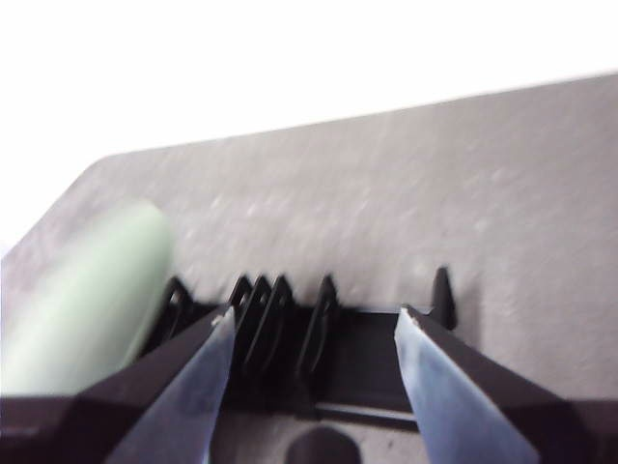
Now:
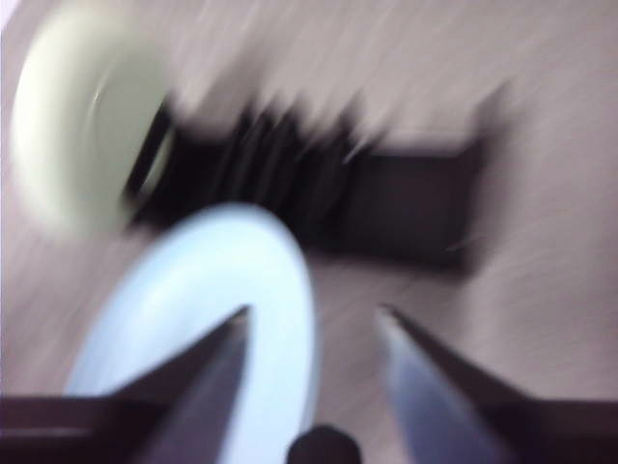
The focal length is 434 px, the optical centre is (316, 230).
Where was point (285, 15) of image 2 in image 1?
[278, 210]
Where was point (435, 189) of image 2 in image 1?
hidden
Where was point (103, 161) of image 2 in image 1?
[109, 331]
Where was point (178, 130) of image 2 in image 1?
[178, 304]
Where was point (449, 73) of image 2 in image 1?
[412, 253]
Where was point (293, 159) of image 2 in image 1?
[278, 327]
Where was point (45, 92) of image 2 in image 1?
[72, 272]
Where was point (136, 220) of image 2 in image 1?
hidden
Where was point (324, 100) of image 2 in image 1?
[309, 276]
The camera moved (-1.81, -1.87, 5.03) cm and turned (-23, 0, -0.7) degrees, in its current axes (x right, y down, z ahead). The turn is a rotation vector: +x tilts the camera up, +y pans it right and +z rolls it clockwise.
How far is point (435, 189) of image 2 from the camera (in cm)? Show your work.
In image 1: hidden, so can't triangulate
Estimated depth ≈ 38.1 cm
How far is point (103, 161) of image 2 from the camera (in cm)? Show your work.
In image 1: (109, 331)
Lens distortion: small
With the camera's turn undone = (109, 331) rotated by (23, 0, 0.7) degrees = (111, 152)
Shift in y = 152 - 161 = -9 px, too small to triangulate
Estimated depth ≈ 36.2 cm
